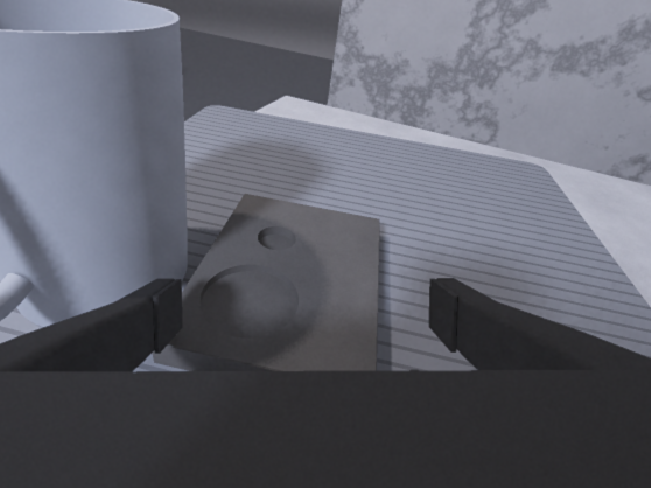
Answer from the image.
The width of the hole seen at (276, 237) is 2.1 centimetres.
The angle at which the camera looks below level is 38°.
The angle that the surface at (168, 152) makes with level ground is 88°.
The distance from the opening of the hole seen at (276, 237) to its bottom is 0.6 centimetres.
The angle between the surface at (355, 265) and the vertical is 90°.
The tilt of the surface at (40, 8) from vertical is 1°.
